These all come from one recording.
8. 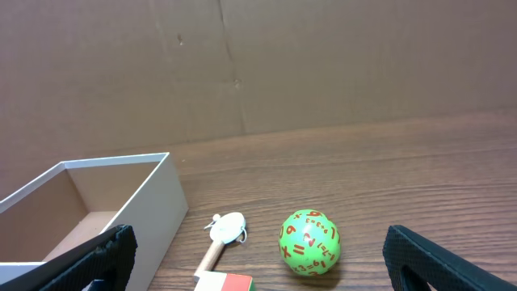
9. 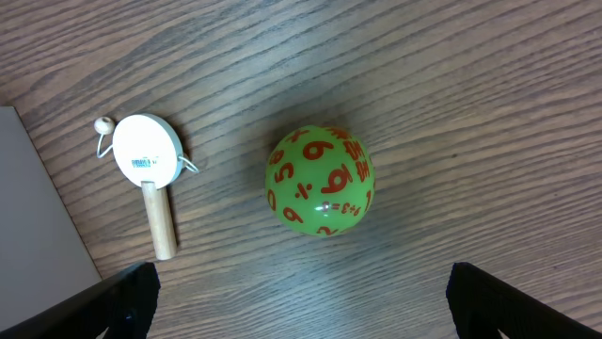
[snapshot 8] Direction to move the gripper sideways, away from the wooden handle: right.
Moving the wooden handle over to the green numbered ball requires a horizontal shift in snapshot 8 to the right.
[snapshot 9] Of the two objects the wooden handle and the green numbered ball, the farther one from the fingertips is the wooden handle.
